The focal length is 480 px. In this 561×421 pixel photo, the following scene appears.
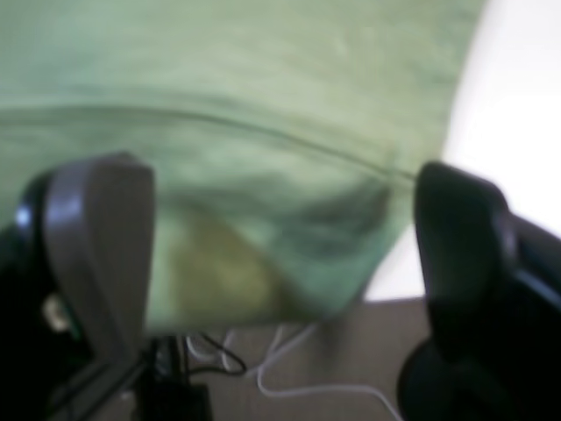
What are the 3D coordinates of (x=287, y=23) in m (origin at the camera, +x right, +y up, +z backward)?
(0.002, 0.054, -0.142)

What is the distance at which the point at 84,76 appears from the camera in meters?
0.119

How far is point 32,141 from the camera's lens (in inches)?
4.73

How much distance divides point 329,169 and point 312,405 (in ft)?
2.524

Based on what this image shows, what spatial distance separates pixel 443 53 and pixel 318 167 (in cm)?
5.8

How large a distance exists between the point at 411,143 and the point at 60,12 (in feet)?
0.341

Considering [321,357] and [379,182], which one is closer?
[379,182]

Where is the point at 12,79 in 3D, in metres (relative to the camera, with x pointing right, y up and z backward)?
(-0.066, 0.032, -0.120)

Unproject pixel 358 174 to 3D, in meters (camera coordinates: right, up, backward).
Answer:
(0.019, 0.009, -0.115)

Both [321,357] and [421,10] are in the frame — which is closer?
[421,10]

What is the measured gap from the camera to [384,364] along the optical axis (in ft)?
2.638

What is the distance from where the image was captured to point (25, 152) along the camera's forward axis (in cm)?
12.0

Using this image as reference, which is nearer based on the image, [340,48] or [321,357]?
[340,48]

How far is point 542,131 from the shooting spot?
0.137 metres

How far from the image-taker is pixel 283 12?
0.466 feet

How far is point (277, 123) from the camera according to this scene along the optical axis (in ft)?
0.376

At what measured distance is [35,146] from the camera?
4.73 inches

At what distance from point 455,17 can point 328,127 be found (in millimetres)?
58

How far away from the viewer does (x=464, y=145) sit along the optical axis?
13.9 centimetres

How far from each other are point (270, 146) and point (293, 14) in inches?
2.01
